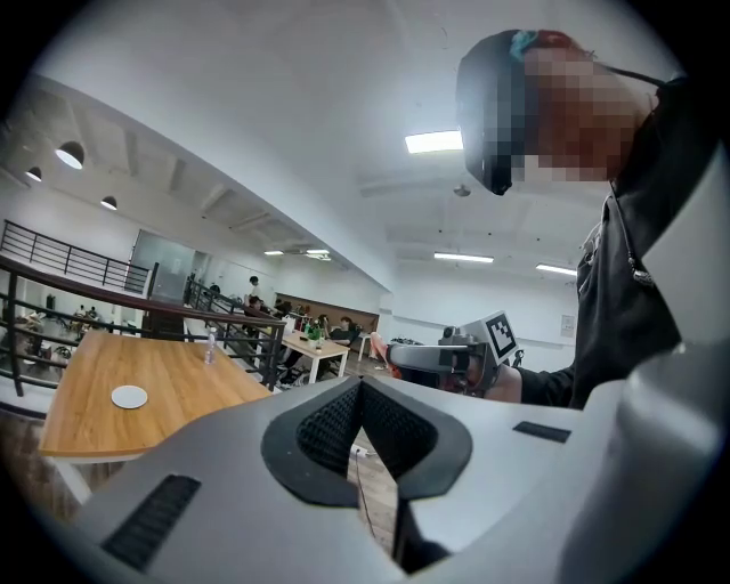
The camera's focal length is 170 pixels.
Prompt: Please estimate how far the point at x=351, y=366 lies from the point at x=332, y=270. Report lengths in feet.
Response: 9.5 ft

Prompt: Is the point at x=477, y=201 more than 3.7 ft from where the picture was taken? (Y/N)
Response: Y

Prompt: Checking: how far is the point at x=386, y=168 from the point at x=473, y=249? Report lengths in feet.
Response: 8.2 ft

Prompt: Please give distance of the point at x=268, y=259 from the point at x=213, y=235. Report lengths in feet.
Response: 6.9 ft

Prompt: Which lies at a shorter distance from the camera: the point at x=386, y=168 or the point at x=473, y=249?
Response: The point at x=386, y=168

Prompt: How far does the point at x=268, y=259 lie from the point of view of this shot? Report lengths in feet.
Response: 19.7 ft

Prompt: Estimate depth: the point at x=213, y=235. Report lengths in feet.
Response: 14.2 ft

